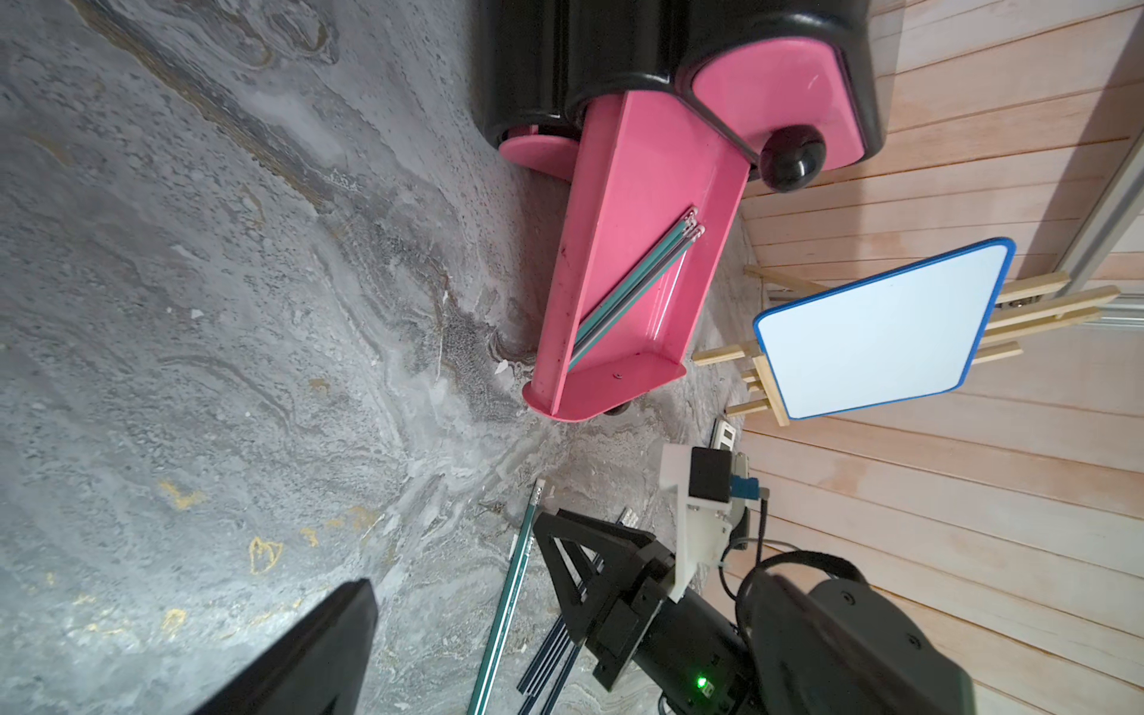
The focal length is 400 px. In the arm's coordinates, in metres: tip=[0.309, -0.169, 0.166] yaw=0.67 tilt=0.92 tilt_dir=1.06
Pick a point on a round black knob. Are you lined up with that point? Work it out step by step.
Round black knob: pixel (792, 157)
Where the gripper would land, going straight down: (313, 445)
Error right in the picture ~ 0.170 m
Error up in the picture ~ 0.128 m
Picture right, in the arm's axes = (cos(yaw), sin(yaw)) = (cos(0.67), sin(0.67)) = (0.784, 0.621)
Picture up, in the arm's axes = (-sin(yaw), cos(yaw)) = (-0.621, 0.784)
Move = error right * picture right + error up * picture up = 0.170 * (0.784, 0.621) + 0.128 * (-0.621, 0.784) = (0.054, 0.206) m
Target = tip + move = (0.309, -0.169) + (0.054, 0.206) = (0.363, 0.037) m
Distance to move = sqrt(0.054**2 + 0.206**2) = 0.213 m
Lined up (within 0.02 m)? 0.213 >= 0.02, so no
